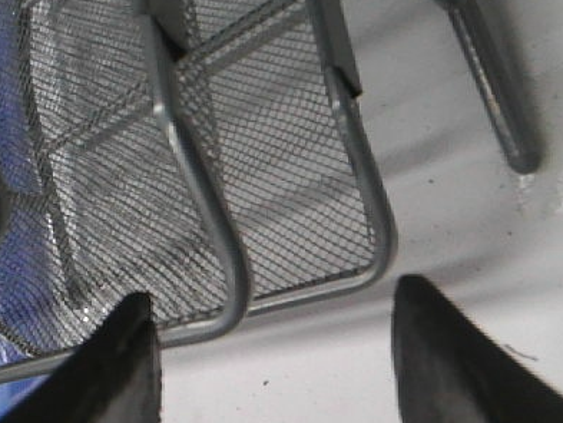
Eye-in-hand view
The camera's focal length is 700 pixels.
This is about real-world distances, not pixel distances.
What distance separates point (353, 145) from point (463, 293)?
8.2 cm
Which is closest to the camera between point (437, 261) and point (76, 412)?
point (76, 412)
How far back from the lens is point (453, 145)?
24.4 cm
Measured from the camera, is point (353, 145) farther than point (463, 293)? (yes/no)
no
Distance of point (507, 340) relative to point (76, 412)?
18.1 cm
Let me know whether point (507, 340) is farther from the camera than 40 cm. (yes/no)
no
